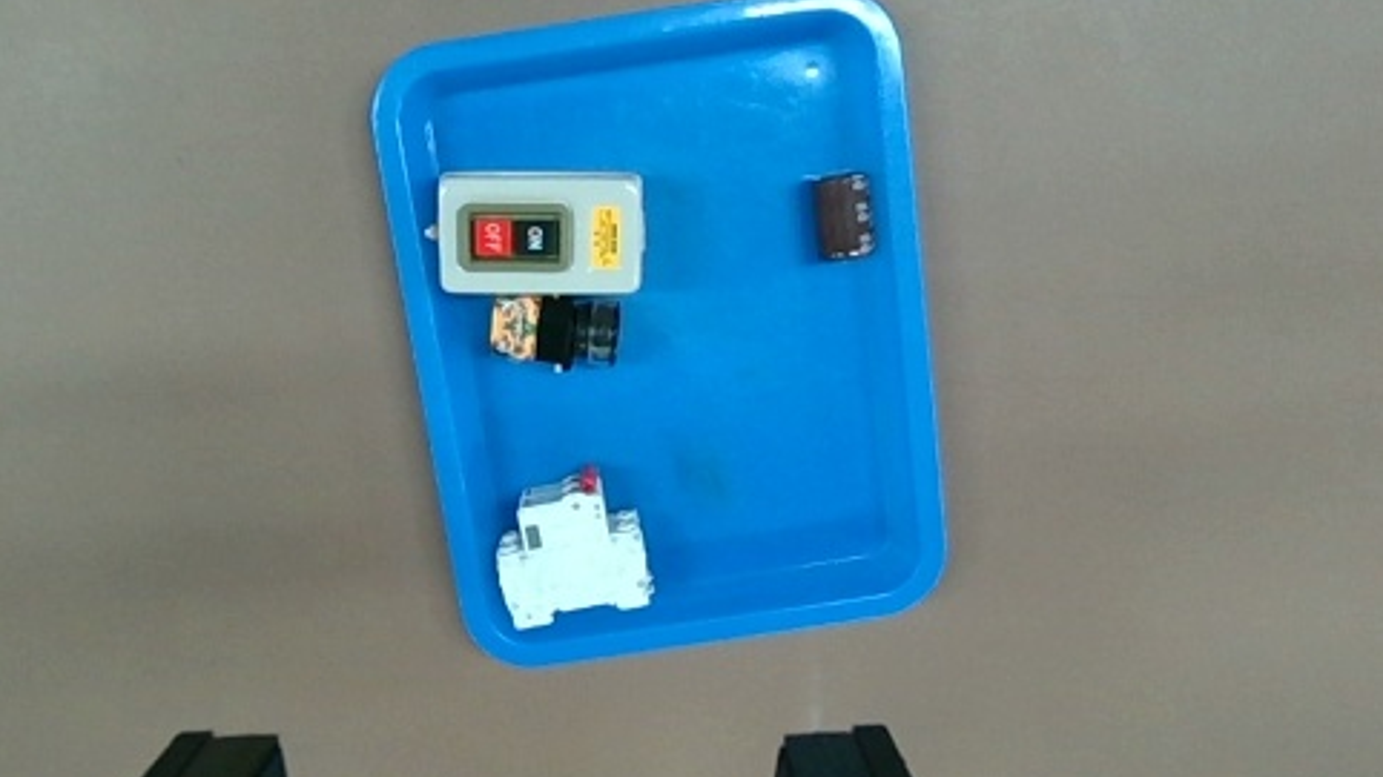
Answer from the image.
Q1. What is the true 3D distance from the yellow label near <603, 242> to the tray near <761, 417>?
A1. Approx. 14.0 centimeters

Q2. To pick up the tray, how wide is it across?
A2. Approx. 25.9 centimeters

